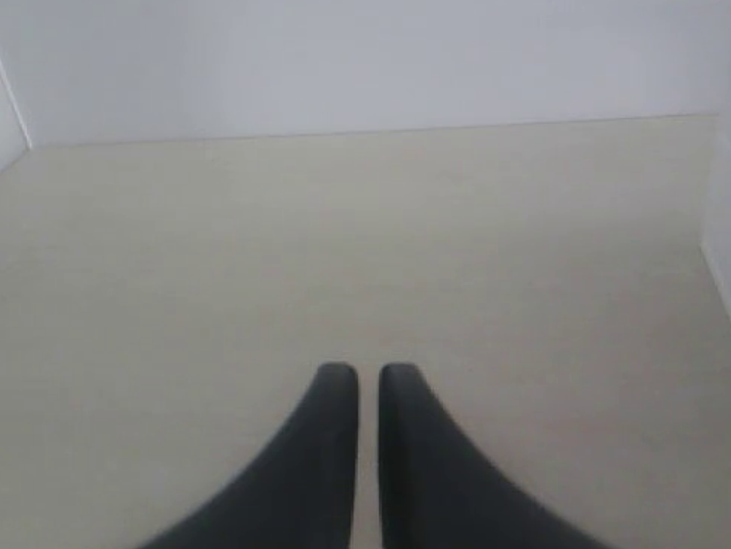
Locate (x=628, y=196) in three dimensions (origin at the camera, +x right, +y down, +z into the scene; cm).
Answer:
(19.4, -5.8, 53.9)

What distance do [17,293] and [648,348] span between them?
422 millimetres

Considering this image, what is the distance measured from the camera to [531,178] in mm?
579

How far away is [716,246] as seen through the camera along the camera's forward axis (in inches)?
17.38

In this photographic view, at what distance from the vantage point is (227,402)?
406mm

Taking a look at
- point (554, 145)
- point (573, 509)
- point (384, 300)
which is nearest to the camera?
point (573, 509)

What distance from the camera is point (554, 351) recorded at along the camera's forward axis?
0.407 meters

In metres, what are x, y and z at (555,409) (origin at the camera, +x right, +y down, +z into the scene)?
(0.096, 0.068, 0.372)

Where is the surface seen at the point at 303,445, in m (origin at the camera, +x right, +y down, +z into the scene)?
(-0.008, 0.022, 0.097)

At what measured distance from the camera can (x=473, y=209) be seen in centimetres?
55.0

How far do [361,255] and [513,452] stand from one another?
203 mm

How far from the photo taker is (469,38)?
0.640m

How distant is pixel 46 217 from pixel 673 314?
1.625ft

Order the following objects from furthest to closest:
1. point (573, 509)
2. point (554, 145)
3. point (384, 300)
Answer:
point (554, 145), point (384, 300), point (573, 509)

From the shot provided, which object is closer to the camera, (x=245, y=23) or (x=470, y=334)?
(x=470, y=334)

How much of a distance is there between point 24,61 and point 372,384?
0.516 metres

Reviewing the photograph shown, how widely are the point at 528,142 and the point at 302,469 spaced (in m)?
0.584

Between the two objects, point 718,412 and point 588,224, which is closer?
point 718,412

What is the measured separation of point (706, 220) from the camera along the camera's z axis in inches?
18.16

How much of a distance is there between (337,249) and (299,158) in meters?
0.171

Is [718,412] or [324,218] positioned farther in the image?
[324,218]

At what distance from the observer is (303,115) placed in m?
0.700

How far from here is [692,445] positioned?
13.53 inches
